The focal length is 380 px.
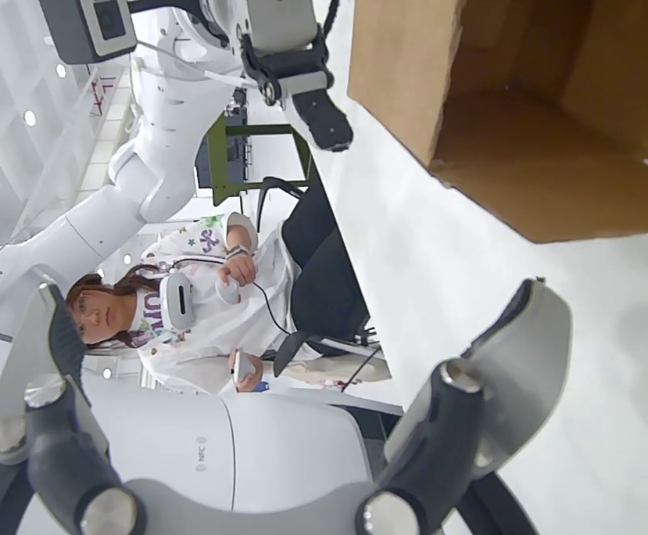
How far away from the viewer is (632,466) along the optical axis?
0.487 feet

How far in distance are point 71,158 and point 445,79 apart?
691.6cm

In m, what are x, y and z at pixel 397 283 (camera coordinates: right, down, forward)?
(0.066, 0.012, 0.353)

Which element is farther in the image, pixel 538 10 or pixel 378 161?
pixel 378 161

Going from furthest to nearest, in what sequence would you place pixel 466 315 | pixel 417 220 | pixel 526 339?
pixel 417 220
pixel 466 315
pixel 526 339

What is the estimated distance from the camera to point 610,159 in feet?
0.439

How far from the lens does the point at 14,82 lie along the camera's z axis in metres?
4.356

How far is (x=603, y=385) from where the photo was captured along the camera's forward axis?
6.29 inches

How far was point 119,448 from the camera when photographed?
0.383 m

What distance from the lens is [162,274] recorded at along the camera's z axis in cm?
96.0

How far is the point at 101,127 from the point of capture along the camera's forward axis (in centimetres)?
582.4

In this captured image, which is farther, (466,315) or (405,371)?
(405,371)

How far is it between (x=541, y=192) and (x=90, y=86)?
7687 millimetres

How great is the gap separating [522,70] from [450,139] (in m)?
0.077

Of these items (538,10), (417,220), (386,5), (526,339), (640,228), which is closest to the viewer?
(526,339)

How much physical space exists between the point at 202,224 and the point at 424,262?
32.88 inches

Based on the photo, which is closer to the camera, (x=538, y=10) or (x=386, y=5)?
(x=386, y=5)

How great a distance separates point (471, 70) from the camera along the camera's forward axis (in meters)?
0.179

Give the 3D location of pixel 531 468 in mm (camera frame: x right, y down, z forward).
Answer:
(108, 104, 205)

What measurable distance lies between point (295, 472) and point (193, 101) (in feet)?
1.453

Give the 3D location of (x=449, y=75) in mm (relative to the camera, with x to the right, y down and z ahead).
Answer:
(34, -52, 103)

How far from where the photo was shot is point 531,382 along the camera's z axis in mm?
80

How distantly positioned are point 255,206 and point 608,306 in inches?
43.67
